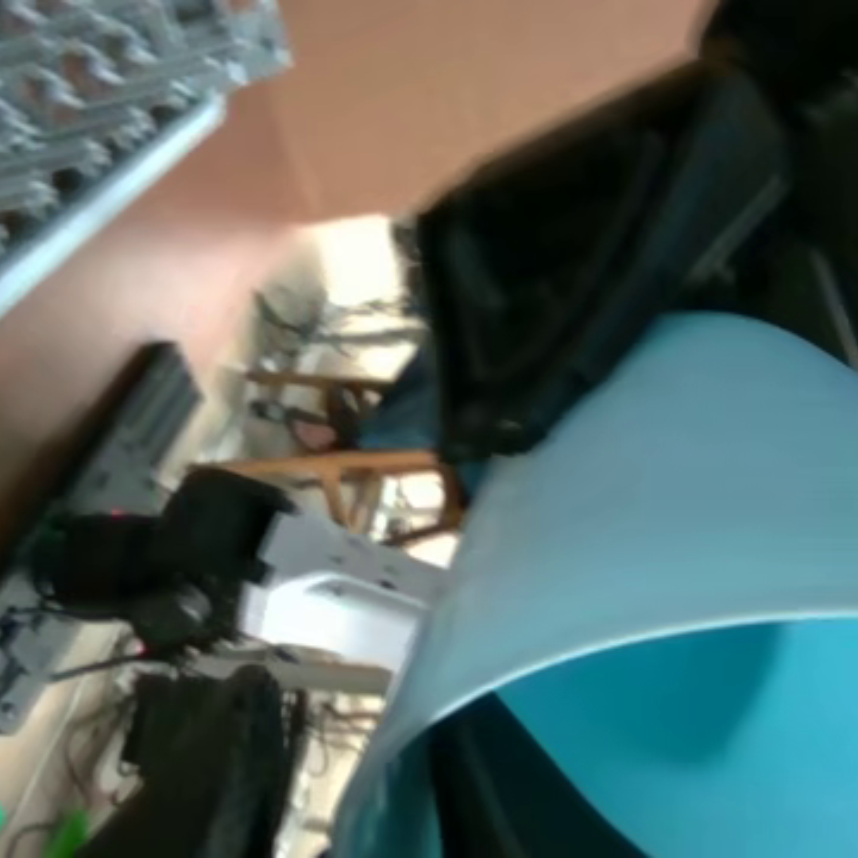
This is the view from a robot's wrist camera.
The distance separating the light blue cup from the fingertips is 74 mm.
